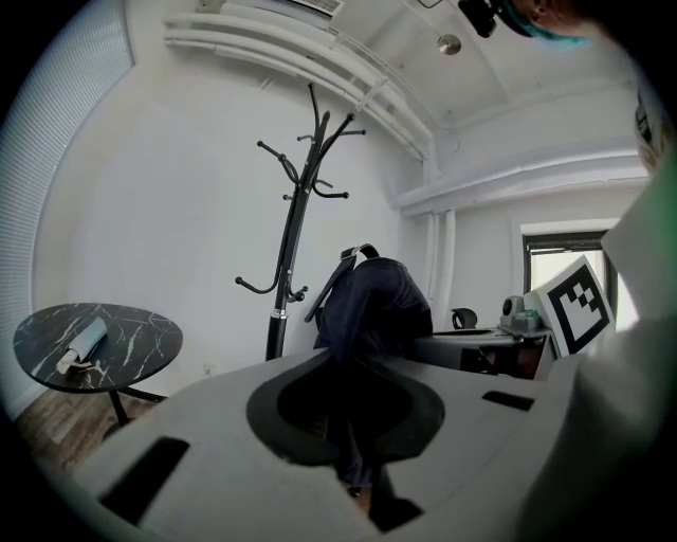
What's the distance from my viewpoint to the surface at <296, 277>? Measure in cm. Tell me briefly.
Depth: 108.2 centimetres.
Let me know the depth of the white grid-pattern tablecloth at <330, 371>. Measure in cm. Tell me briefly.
I can't tell, because I don't see any white grid-pattern tablecloth.
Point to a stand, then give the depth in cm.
<294, 223>, 43.8 centimetres
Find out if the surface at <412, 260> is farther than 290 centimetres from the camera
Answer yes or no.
no
